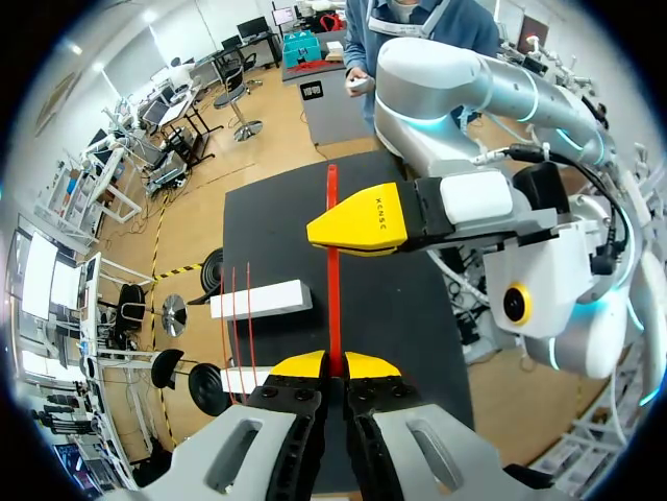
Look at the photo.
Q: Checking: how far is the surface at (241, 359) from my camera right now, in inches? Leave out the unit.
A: 23.4
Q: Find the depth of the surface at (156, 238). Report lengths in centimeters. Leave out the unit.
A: 179.5
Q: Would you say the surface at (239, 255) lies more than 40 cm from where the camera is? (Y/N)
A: Y
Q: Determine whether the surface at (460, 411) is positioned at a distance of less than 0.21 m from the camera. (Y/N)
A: N
